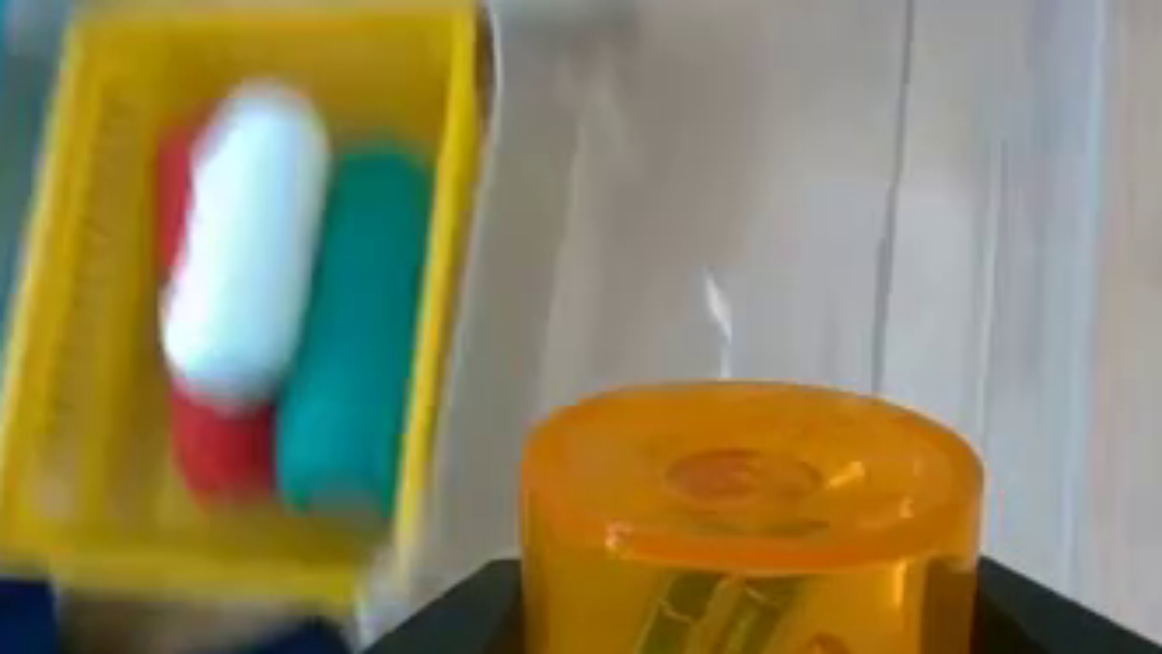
### In normalised coordinates running from -1 at the right edge to +1 at the left edge, is the green roll at (341, 407)'s horizontal coordinate negative or positive?
positive

### Would the green roll at (341, 407) be cut away before the middle if you cropped the photo bit by bit from its right side?
no

